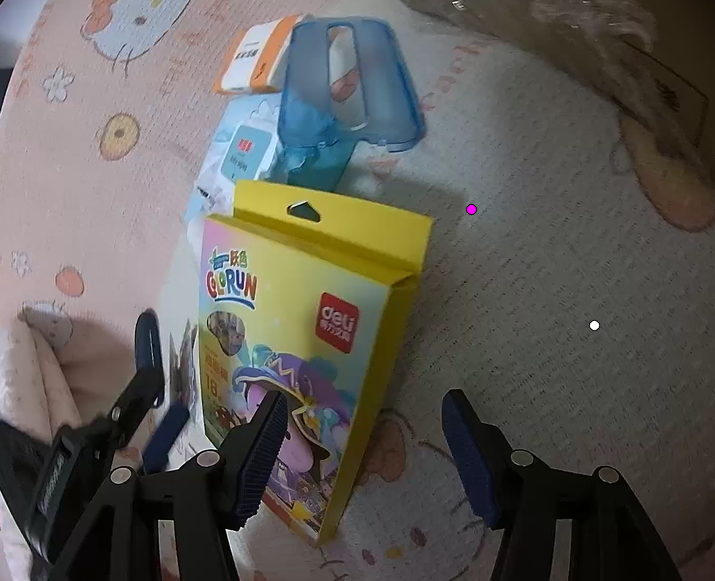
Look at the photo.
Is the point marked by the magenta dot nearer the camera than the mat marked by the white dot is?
No
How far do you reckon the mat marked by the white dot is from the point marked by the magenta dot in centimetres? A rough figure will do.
Looks like 8 centimeters.
